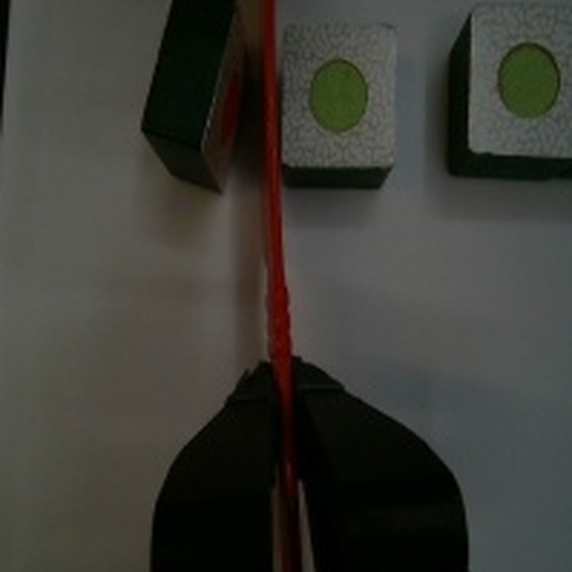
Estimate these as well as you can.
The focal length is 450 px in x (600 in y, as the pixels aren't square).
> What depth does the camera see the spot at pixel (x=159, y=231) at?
About 17.0 cm
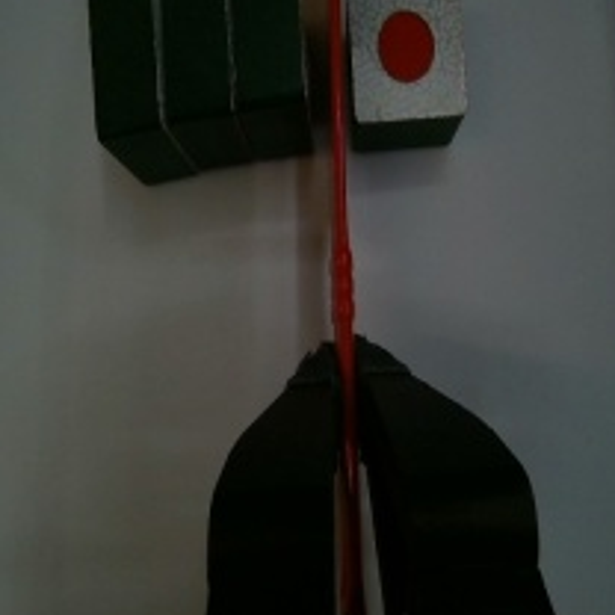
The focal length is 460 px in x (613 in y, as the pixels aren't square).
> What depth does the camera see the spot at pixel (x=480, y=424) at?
About 8.7 cm
